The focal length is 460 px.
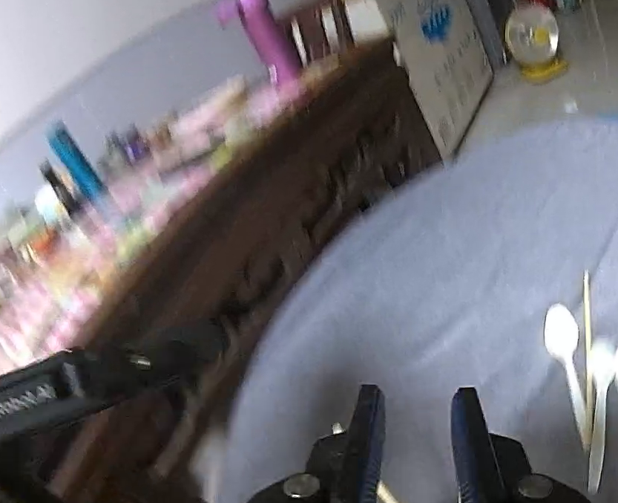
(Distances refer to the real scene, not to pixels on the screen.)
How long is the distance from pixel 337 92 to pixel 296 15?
2.779 feet

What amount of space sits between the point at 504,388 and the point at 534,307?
0.09 m

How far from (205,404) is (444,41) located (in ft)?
6.74

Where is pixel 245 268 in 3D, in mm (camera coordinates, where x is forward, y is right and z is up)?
(633, -88, -23)

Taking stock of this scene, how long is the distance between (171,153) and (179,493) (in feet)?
2.01

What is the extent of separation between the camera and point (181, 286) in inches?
21.89

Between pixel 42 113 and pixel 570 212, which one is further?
pixel 42 113

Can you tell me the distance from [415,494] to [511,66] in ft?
9.54

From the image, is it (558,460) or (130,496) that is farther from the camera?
(130,496)

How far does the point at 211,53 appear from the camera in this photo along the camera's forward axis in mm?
1806

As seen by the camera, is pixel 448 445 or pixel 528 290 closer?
pixel 448 445

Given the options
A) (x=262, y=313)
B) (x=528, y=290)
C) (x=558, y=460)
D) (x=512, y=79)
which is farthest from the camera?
(x=512, y=79)

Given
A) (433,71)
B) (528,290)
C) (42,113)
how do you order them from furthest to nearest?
(433,71) → (42,113) → (528,290)

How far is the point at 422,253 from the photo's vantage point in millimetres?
539

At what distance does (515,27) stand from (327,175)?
2.07m

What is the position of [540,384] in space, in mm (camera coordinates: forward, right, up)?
(327, 186, -109)

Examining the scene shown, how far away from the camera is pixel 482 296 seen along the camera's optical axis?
0.44m

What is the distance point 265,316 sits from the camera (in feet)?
2.16

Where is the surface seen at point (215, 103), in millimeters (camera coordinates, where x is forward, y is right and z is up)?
(953, -215, 319)

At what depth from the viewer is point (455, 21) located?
84.60 inches

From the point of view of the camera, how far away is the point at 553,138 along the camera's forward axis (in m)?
0.58

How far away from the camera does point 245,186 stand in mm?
633

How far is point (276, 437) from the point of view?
44.2 centimetres
